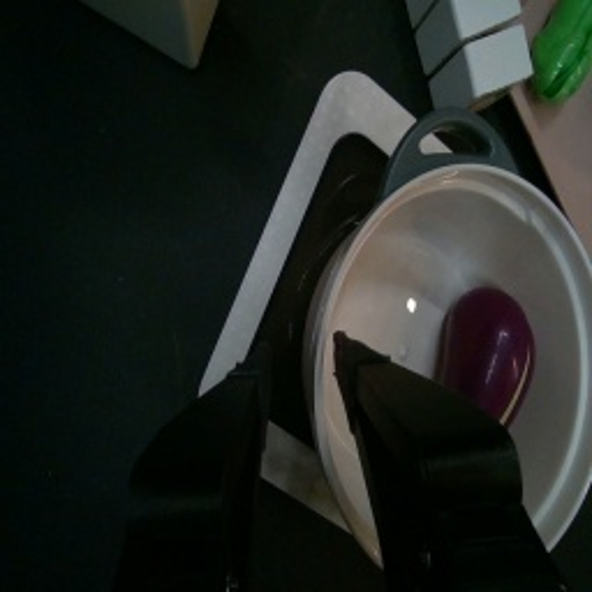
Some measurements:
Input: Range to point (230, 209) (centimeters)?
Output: 16.9 cm, roughly.
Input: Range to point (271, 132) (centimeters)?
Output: 17.1 cm, roughly.
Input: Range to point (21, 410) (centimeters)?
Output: 16.1 cm, roughly.
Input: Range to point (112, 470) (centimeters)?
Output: 16.7 cm, roughly.
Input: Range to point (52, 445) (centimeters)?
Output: 16.4 cm, roughly.
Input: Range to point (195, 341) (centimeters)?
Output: 17.0 cm, roughly.
